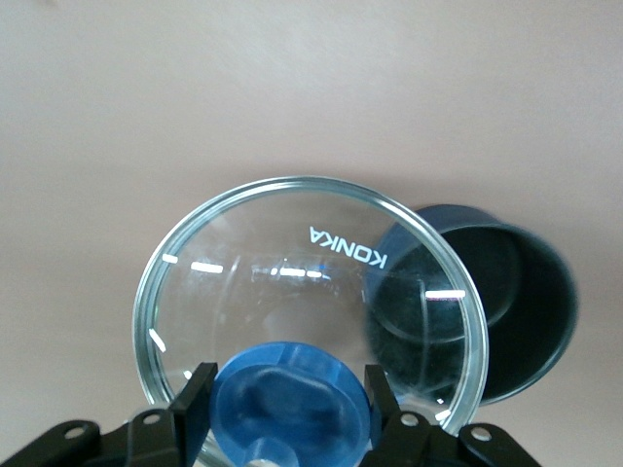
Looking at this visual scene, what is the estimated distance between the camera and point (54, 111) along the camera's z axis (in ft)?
1.091

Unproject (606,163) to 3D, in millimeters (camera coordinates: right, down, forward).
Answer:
(266, -67, 340)

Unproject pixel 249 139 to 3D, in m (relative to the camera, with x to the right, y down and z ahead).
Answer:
(-0.058, -0.088, 0.338)

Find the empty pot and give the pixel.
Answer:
(486,310)

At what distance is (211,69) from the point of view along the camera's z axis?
1.045ft

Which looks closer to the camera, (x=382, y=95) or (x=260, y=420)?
(x=260, y=420)

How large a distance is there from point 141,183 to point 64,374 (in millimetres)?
256

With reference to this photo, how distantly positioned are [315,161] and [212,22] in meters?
0.141

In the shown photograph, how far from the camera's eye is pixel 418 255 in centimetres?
19.9

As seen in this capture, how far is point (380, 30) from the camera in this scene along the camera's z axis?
304mm

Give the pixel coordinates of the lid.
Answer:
(311, 291)

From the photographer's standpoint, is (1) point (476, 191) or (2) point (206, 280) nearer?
(2) point (206, 280)

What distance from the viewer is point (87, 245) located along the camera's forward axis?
1.237 feet

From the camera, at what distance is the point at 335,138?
335 mm

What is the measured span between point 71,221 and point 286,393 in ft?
1.085

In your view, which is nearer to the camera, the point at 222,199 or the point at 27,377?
the point at 222,199

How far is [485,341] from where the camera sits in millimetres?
191

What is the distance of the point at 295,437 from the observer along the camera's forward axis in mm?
139

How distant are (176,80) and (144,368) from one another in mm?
241
